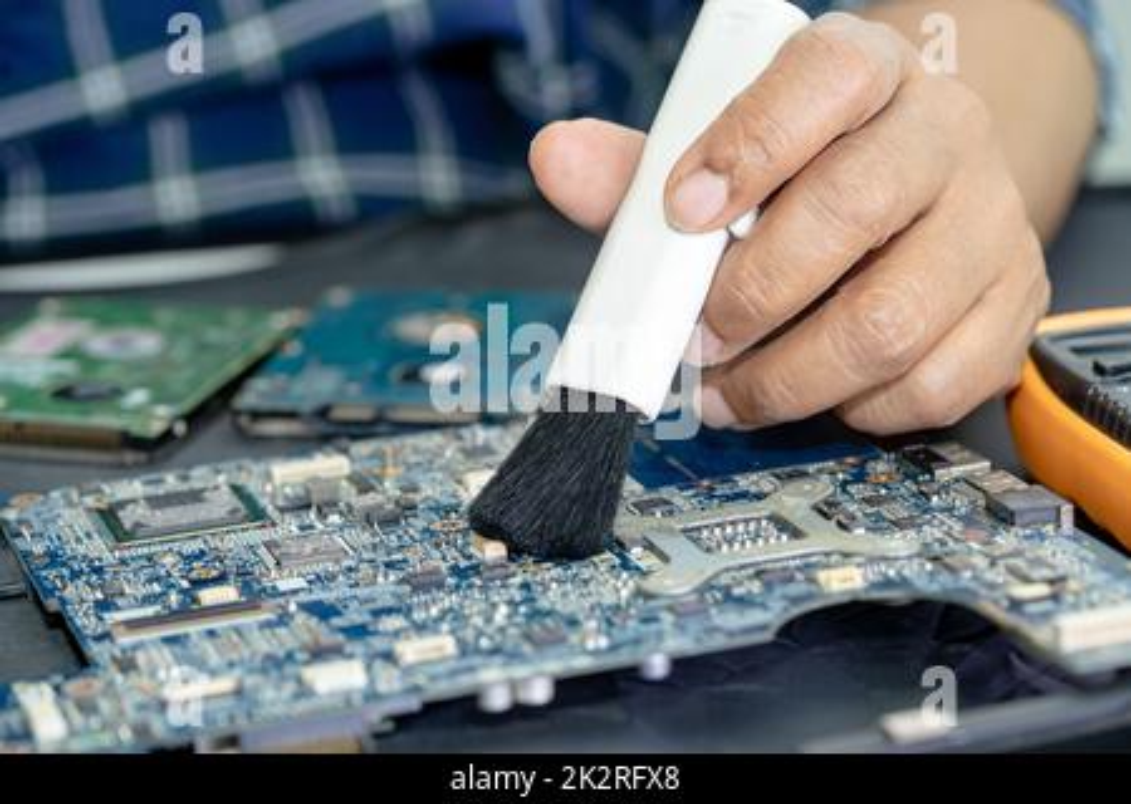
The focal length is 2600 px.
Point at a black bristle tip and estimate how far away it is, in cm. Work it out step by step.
Pixel: (561, 481)
Endpoints: (508, 546), (619, 403)
Span in pixels = √((619 − 508)² + (546 − 403)²) = 181 px
True span ≈ 3.5 cm
Depth = focal length × true span ÷ span in pixels = 2600 × 3.5 ÷ 181 = 50.3 cm
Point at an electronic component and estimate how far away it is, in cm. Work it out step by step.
Pixel: (395, 363)
Endpoints: (234, 400), (566, 320)
Span in pixels = √((566 − 234)² + (400 − 320)²) = 342 px
True span ≈ 8.3 cm
Depth = focal length × true span ÷ span in pixels = 2600 × 8.3 ÷ 342 = 63.1 cm
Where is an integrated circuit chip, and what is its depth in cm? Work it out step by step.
Pixel: (179, 513)
Endpoints: (106, 523), (257, 506)
Span in pixels = √((257 − 106)² + (523 − 506)²) = 152 px
True span ≈ 3.1 cm
Depth = focal length × true span ÷ span in pixels = 2600 × 3.1 ÷ 152 = 53.0 cm
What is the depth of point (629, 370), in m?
0.49
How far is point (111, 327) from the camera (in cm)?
67.0
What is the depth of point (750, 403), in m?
0.56
